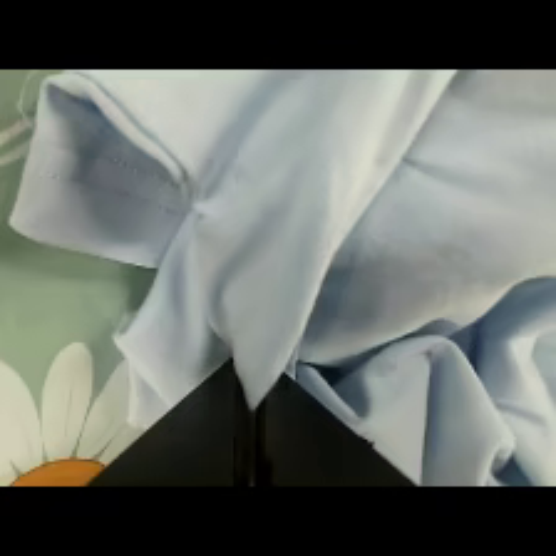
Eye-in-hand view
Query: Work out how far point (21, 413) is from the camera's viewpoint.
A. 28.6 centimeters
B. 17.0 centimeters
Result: B. 17.0 centimeters
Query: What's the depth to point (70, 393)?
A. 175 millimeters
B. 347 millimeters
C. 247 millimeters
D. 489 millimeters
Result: A. 175 millimeters
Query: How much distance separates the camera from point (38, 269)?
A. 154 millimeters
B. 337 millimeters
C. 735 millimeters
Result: A. 154 millimeters
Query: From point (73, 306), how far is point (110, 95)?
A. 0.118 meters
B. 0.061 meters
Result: B. 0.061 meters
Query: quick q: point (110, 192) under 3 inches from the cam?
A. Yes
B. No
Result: B. No
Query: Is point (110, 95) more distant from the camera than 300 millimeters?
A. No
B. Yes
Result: A. No
